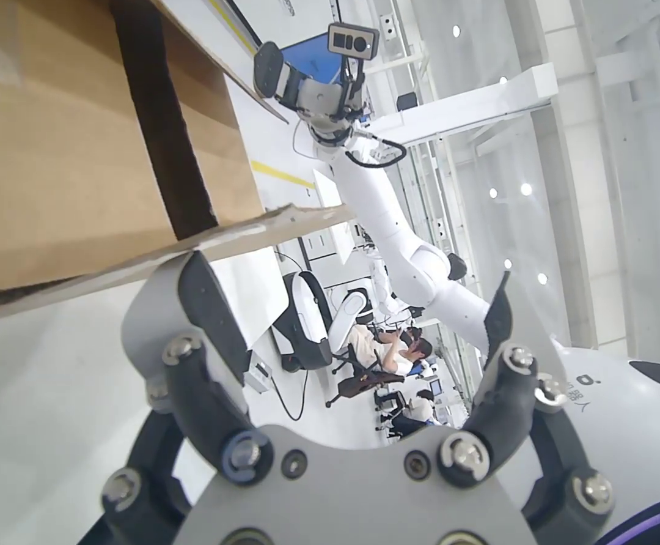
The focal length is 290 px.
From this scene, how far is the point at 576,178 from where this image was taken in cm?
442.2

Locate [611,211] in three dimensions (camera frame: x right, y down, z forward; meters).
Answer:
(4.872, -1.051, 4.426)

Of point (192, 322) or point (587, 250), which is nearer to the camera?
point (192, 322)

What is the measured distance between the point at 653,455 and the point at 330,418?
3.135 metres

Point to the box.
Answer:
[49, 149]

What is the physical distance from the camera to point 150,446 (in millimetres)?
78

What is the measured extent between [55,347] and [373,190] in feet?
1.597

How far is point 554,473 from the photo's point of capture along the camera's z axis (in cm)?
6.5

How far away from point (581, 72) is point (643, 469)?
6.352 m

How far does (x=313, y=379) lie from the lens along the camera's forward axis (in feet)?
9.193

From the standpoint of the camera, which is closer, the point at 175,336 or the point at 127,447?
the point at 175,336

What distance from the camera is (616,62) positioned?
3695 mm

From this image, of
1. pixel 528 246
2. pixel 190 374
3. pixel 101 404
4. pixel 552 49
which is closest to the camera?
pixel 190 374

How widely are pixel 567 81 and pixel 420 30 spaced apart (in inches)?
114.68

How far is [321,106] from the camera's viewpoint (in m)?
0.365

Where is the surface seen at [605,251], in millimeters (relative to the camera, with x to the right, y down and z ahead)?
(4906, -366, 4611)

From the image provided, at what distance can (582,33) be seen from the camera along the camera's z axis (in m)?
3.804

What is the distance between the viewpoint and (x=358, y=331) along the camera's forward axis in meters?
2.561
